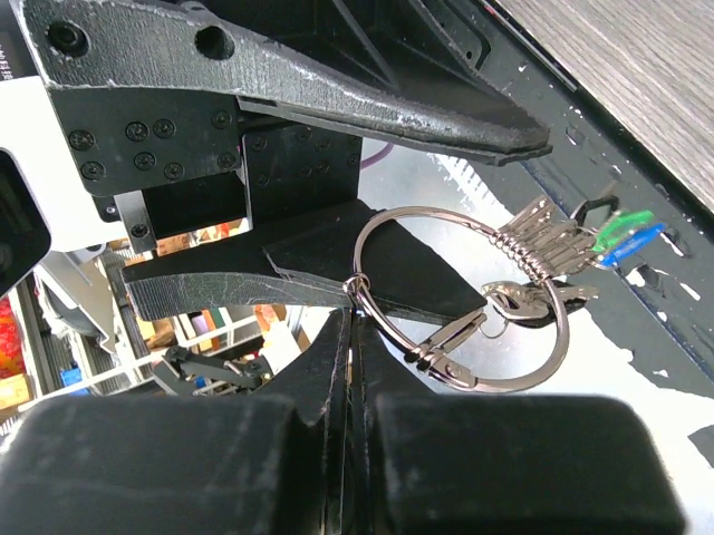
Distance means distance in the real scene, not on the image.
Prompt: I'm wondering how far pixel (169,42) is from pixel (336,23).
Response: Roughly 45 millimeters in a straight line.

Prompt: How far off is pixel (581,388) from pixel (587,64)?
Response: Just about 258 millimeters.

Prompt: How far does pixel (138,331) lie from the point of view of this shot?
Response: Depth: 2821 millimeters.

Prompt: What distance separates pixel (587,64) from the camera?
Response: 287 millimeters from the camera.

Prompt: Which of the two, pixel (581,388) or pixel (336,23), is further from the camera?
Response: Pixel (581,388) is more distant.

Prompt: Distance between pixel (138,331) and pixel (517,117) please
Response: 3122 millimeters

